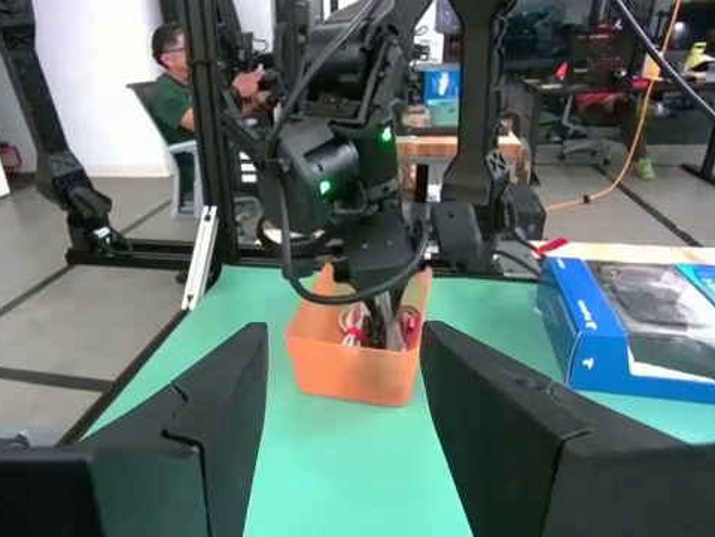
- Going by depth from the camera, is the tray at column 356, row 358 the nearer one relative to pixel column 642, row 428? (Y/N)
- N.
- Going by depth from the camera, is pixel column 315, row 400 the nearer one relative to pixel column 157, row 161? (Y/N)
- Y.
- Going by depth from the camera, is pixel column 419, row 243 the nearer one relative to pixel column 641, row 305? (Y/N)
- Y.
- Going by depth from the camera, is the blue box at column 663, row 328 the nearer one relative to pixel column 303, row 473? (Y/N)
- N.
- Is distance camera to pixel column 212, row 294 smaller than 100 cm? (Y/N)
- Y.
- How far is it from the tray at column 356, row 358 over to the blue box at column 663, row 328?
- Roughly 28.2 cm.
